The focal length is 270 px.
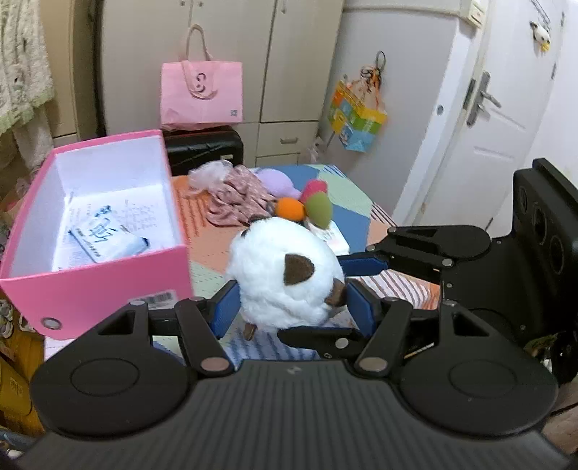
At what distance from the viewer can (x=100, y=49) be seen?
656mm

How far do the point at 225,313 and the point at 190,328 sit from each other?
1.76 inches

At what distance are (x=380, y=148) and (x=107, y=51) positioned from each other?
115.0 cm

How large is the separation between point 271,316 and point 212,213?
0.287m

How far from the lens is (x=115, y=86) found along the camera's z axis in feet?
2.547

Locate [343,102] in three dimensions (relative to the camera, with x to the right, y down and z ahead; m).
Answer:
(0.213, -0.499, 1.022)

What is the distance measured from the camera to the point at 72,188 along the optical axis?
1.178 ft

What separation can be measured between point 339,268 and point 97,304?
22.5 cm

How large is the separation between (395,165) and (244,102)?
0.700 m

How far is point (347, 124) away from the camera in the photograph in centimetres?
100.7

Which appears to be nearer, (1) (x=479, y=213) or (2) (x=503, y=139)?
(2) (x=503, y=139)

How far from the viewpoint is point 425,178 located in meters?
0.935

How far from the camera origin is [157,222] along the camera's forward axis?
1.242 feet

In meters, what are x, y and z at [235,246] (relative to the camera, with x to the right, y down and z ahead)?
(-0.035, 0.014, 0.163)

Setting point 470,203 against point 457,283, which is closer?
point 457,283

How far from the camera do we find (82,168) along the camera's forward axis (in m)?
0.352

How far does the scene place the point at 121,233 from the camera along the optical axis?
316 millimetres

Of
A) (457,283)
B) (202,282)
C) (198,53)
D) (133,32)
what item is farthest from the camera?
(198,53)

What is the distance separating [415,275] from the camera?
17.8cm

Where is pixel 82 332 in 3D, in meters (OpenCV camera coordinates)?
(-0.230, 0.119, 0.211)

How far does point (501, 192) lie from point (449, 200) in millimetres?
560

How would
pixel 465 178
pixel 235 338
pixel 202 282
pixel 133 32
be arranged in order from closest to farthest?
pixel 235 338 < pixel 202 282 < pixel 133 32 < pixel 465 178

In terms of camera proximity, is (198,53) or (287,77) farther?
(287,77)
